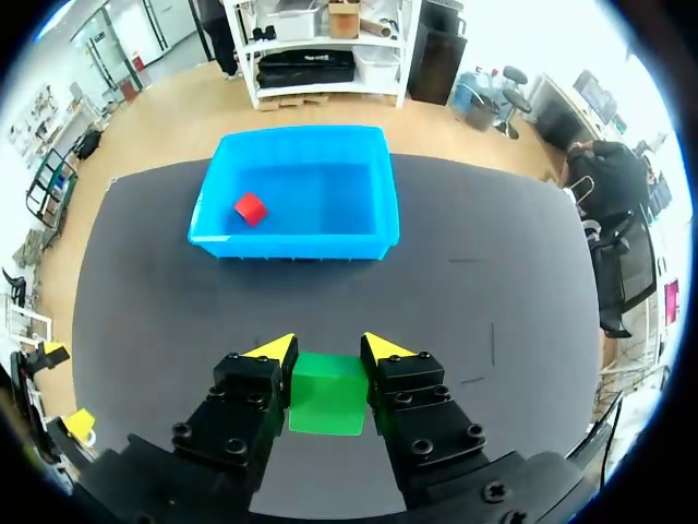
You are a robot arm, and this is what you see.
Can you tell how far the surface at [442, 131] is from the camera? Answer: 139.7 centimeters.
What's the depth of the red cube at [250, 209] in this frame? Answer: 27.3 centimeters.
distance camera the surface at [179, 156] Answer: 136.2 centimeters.
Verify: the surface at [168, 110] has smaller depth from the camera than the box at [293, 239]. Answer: No.
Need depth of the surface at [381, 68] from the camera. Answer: 118.7 centimeters.
